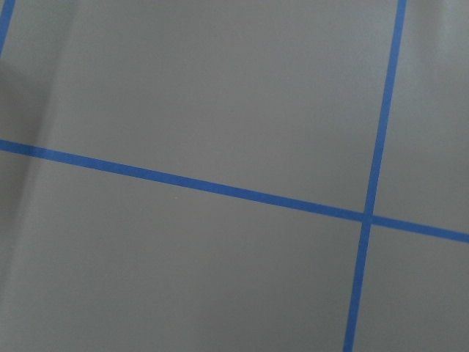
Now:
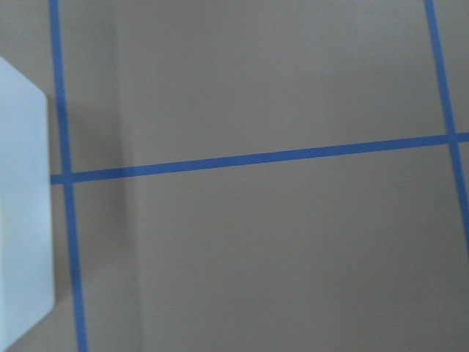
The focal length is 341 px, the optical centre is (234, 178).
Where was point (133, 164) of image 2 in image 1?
[46, 146]
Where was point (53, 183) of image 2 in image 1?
out of view
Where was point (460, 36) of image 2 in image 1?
[407, 124]
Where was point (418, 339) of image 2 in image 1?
out of view
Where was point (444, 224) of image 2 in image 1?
[334, 298]
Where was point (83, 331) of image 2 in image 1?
out of view
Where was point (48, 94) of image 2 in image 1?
out of view
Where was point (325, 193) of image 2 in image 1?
[230, 235]
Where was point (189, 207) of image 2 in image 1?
[89, 207]
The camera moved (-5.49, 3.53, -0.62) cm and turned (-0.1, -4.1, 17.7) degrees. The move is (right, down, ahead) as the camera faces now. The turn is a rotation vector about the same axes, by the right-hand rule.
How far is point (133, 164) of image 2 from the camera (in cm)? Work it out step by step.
In image 1: (46, 146)
Lens distortion: small
Without the rotation = (46, 146) rotated by (0.1, 4.1, -17.7) degrees = (75, 199)
Shift in x = 75 - 133 = -58 px
Pixels from centre = 75 - 234 = -159 px
Depth = (focal length * move right - pixels from centre * move ahead) / shift = (341 * (-5.49) - (-159) * (-0.62)) / (-58) = (-1872.09 - 98.58) / (-58) = -1970.67 / (-58) = 34.0 cm
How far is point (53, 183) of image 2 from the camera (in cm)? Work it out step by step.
In image 1: out of view, so can't triangulate
Depth: about 34.1 cm
